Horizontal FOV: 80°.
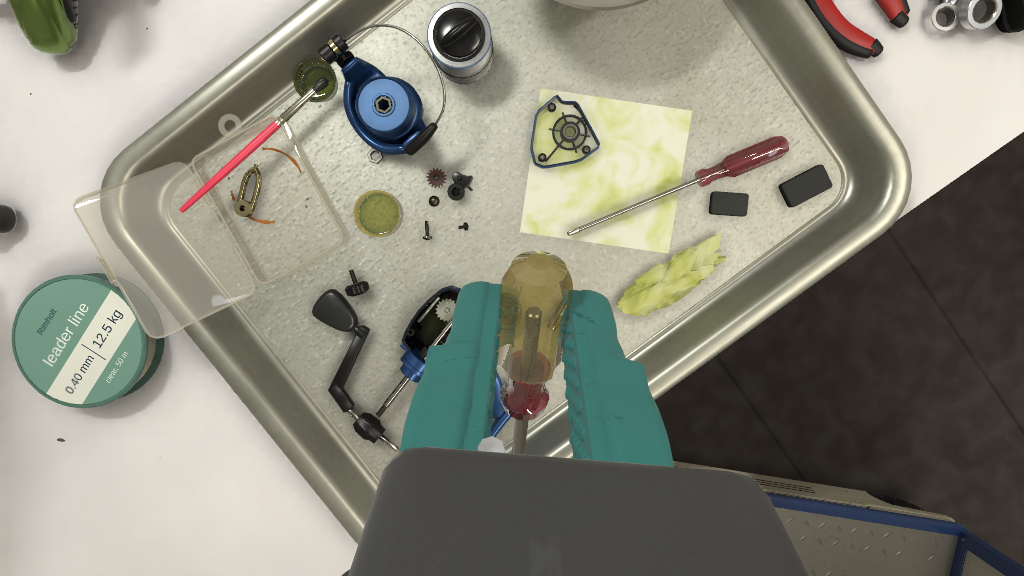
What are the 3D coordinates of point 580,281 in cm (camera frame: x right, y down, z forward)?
(4.6, -0.4, 40.6)

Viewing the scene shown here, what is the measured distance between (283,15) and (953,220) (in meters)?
1.24

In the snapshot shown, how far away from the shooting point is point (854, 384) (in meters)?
1.18

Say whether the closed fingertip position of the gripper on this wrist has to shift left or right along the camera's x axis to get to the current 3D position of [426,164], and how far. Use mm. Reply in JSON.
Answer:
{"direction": "left", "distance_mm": 62}

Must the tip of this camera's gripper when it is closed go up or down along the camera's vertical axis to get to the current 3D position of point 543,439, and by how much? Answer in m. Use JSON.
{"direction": "down", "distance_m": 0.094}

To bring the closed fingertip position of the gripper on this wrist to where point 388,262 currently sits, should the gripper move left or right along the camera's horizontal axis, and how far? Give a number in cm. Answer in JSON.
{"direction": "left", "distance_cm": 8.8}

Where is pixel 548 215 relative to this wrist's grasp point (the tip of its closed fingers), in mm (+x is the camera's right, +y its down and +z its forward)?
(18, -55, 233)

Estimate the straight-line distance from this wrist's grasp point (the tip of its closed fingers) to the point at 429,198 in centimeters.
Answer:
24.9

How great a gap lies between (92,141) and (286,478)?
26.0 cm

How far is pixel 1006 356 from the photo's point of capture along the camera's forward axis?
117.2cm

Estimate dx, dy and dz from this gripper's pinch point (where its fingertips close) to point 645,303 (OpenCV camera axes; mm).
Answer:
(82, 3, 228)

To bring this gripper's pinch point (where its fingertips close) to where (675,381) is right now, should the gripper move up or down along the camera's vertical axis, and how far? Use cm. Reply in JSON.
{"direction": "down", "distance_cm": 5.2}

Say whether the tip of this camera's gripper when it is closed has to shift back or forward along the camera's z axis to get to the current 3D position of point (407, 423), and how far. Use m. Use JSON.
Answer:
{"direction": "back", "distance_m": 0.064}

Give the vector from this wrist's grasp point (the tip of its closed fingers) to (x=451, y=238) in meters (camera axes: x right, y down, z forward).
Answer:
(-0.046, -0.040, 0.236)

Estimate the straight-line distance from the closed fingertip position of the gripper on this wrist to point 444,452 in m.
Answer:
0.12

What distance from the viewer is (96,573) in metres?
0.43

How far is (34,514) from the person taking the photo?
0.42 metres

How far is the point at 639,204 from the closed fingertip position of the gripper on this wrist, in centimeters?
24.6

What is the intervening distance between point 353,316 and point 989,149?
435mm

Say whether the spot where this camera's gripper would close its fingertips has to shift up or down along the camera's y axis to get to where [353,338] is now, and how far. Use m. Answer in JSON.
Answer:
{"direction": "down", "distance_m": 0.027}
